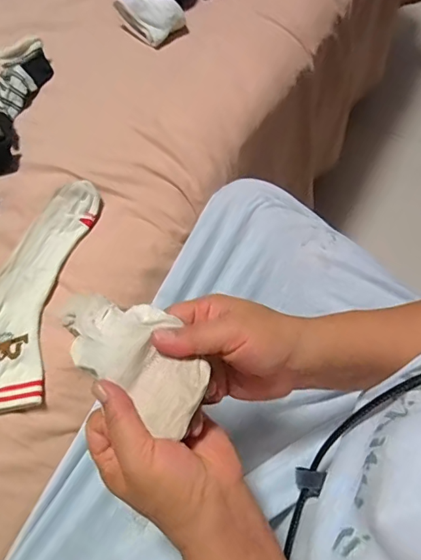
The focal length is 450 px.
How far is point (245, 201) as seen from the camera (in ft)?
1.683

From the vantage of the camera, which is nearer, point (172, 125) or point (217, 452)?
point (217, 452)

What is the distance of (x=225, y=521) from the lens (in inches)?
10.55

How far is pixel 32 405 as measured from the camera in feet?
1.437

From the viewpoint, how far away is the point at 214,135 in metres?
0.556

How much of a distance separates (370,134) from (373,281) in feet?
3.330

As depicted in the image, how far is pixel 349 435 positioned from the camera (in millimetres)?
329

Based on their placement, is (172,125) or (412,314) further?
(172,125)

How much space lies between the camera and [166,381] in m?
0.296

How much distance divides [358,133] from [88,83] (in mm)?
997

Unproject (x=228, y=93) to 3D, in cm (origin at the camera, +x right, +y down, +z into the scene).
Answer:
(2.4, -24.2, 57.2)

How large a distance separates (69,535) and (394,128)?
132.3 cm

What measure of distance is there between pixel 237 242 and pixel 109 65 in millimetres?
323

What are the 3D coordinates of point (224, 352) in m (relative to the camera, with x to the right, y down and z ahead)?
(0.009, 0.048, 0.301)

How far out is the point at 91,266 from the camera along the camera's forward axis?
48.9 cm

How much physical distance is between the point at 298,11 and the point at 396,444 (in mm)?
577

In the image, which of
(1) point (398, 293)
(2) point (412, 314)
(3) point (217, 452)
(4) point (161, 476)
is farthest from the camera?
(1) point (398, 293)

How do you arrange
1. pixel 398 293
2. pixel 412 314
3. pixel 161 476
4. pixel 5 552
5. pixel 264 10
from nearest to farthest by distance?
pixel 161 476, pixel 412 314, pixel 5 552, pixel 398 293, pixel 264 10

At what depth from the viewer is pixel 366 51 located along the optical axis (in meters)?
1.151

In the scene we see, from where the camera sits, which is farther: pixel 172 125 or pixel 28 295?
pixel 172 125

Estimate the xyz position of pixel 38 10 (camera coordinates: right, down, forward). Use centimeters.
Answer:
(-26.5, -41.5, 66.5)

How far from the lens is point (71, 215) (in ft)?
1.666

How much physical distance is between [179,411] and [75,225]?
0.297m
